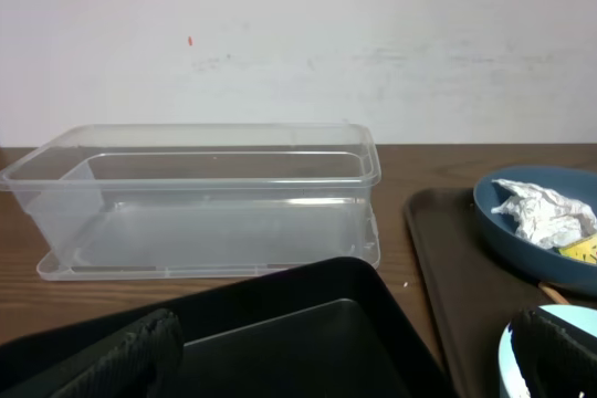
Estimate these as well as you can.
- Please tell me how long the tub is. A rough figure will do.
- 0.29 m
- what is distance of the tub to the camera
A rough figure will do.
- 0.30 m
